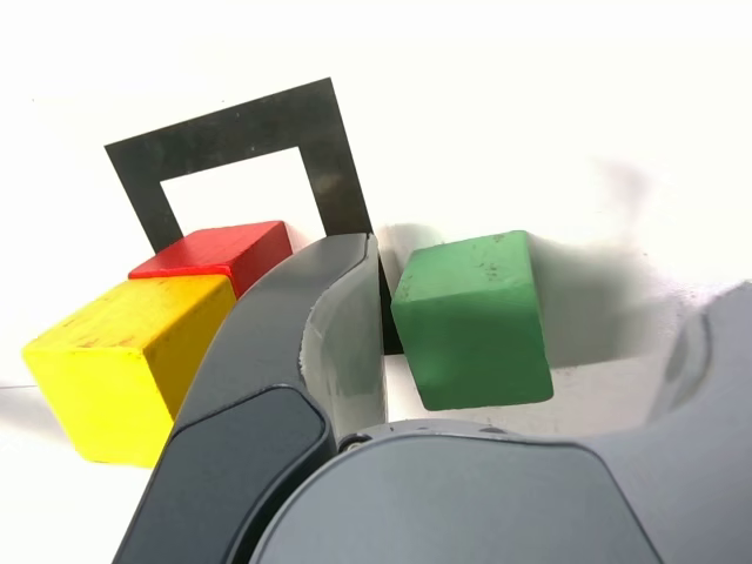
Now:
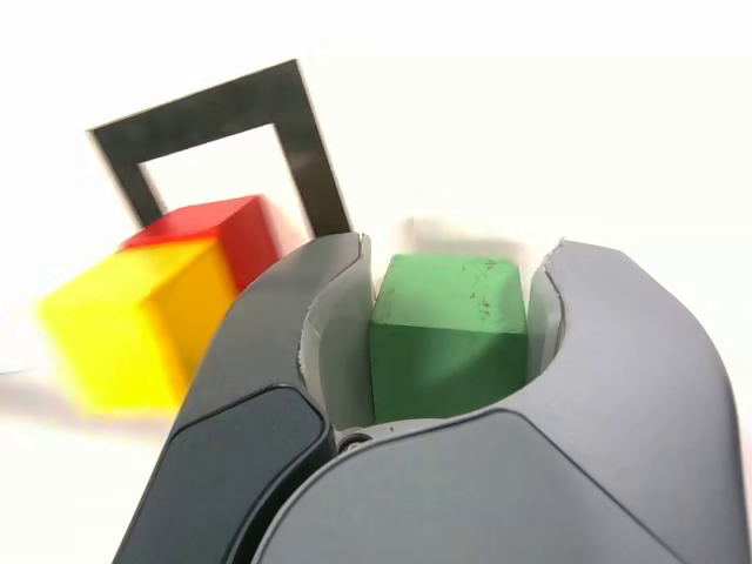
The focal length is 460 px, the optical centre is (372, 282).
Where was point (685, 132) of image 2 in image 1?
out of view
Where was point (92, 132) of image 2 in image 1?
[112, 147]
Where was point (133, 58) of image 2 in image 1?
[156, 72]
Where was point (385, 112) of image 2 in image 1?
[422, 138]
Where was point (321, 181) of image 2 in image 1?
[348, 209]
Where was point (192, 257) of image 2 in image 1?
[204, 294]
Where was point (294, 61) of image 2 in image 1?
[327, 80]
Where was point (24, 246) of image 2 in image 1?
[41, 259]
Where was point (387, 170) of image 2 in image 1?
[420, 201]
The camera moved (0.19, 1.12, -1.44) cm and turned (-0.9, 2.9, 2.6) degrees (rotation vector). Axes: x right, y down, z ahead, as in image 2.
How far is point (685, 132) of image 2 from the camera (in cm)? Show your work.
Match in image 1: out of view, so can't triangulate
Estimated depth ≈ 14.9 cm
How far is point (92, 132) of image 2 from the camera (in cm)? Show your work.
Match in image 1: (112, 147)
Lens distortion: small
Corrected for the turn = (112, 147) rotated by (0.9, -2.9, -2.6) degrees = (73, 148)
Shift in x = 73 − 92 = -19 px
Pixels from centre = 73 − 372 = -299 px
Depth = (focal length × move right − pixels from centre × move ahead) / shift = (460 × 0.19 − (-299) × (-1.44)) / (-19) = (87.4 − 430.56) / (-19) = -343.16 / (-19) = 18.1 cm
